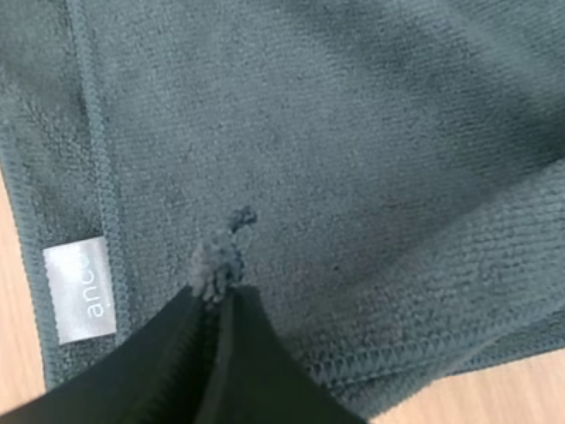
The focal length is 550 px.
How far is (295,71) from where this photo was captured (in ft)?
0.621

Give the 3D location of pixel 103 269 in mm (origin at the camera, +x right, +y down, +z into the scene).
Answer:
(-60, 19, 186)

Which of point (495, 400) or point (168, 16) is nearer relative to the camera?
point (168, 16)

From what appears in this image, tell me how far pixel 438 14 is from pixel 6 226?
0.166 meters

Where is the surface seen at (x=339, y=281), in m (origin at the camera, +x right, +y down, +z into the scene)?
(0.020, 0.024, 0.197)

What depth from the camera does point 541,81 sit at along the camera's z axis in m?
0.195

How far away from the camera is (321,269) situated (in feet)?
0.643

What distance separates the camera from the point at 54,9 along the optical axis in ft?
0.591

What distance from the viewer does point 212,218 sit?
7.49 inches

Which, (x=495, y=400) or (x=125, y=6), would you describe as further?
(x=495, y=400)

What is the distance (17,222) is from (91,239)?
1.00 inches

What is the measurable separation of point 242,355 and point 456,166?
136 mm

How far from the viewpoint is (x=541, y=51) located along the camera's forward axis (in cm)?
19.4

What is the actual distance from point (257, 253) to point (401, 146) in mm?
63

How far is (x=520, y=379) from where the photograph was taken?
0.207 meters

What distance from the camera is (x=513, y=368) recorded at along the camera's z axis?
207 millimetres

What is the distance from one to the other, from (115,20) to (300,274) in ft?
0.354

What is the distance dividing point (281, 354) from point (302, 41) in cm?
12.9

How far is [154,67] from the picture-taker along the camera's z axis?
18.4 centimetres

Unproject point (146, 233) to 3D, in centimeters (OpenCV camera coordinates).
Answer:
(-4.6, 0.7, 18.8)
